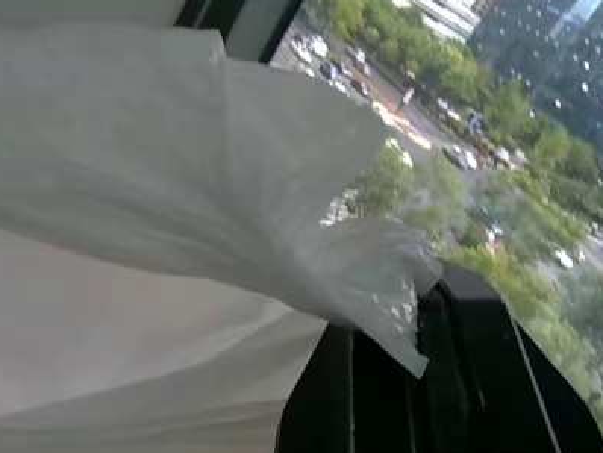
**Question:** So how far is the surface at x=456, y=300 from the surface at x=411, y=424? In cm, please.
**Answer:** 1.8 cm.

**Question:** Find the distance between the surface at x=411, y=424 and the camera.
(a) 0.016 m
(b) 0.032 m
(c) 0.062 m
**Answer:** c

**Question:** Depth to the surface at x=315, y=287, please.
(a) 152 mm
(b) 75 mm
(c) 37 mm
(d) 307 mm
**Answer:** b

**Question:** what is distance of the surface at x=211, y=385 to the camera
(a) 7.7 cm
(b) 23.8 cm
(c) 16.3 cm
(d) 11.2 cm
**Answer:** d

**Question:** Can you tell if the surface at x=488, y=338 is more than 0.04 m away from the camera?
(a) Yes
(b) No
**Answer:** a

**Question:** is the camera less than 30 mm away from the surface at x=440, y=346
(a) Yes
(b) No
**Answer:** b

